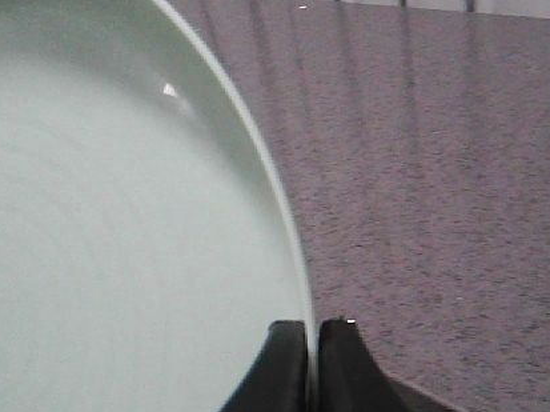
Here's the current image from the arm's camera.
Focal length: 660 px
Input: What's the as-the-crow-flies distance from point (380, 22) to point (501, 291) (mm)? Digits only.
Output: 614
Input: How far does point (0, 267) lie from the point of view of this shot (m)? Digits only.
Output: 0.169
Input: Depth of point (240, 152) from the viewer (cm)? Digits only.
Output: 14.8
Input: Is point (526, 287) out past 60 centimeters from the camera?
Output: nope
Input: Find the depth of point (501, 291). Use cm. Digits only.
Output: 44.2
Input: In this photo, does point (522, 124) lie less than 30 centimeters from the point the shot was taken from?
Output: nope
